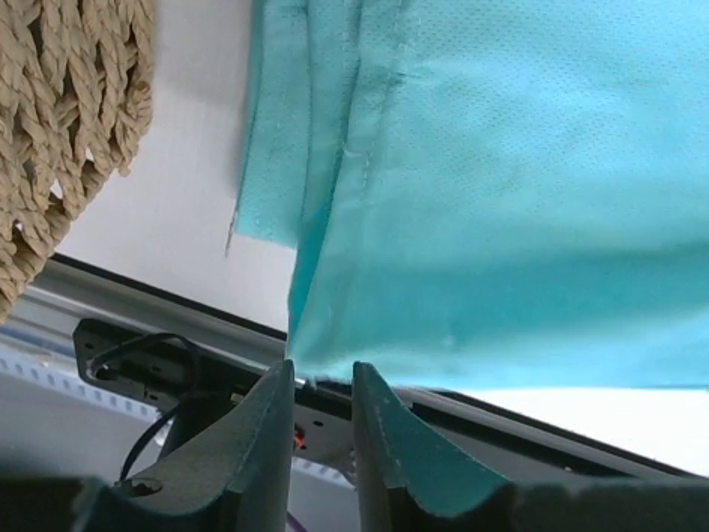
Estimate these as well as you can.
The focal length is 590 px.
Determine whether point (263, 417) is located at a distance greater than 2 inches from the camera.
Yes.
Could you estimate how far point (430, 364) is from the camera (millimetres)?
222 millimetres.
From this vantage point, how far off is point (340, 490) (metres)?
0.439 metres.
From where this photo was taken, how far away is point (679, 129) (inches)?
6.6 inches.
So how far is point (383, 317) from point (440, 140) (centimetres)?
6.9 centimetres.
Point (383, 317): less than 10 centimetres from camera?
No.
